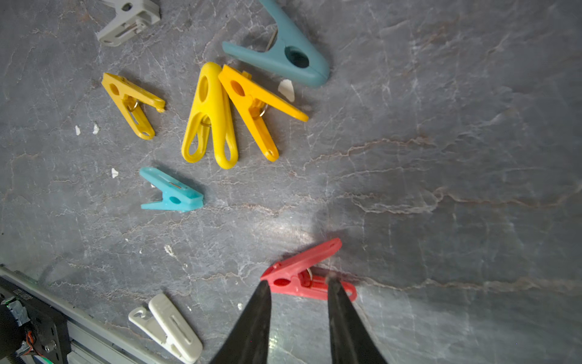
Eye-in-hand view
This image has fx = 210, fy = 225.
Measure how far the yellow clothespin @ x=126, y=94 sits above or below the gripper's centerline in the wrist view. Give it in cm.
7 centimetres up.
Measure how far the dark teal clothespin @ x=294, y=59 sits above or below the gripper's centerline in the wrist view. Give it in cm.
9 centimetres up.
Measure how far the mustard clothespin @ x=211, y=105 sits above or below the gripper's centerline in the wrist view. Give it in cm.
7 centimetres up.
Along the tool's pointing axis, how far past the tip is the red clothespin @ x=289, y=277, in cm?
About 2 centimetres.
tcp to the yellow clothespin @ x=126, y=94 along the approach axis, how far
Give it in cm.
Still 9 centimetres.
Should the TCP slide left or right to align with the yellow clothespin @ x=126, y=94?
Left, as far as I can tell.
